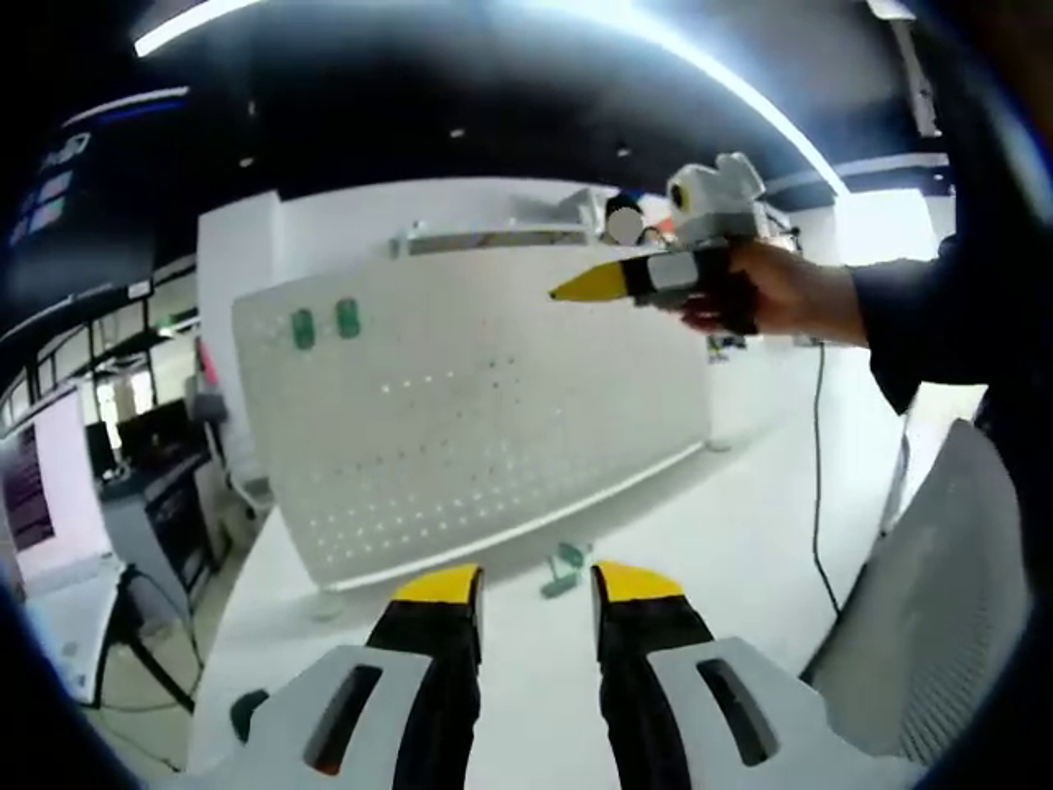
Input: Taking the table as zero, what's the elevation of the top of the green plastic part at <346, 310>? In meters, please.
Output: 0.331 m
